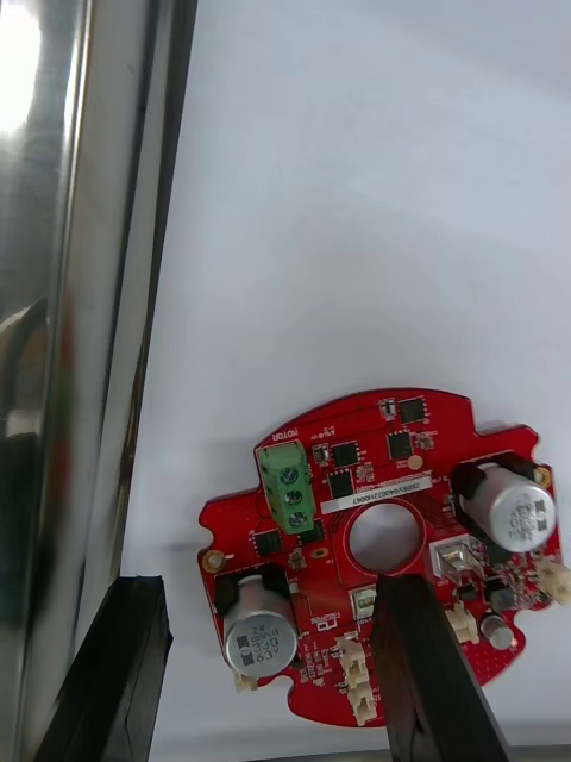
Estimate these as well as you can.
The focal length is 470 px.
Report the vector from the camera to the silver cylinder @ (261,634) as three numbers in mm, with axes x right, y forward, z up. Answer: (-3, 98, -56)
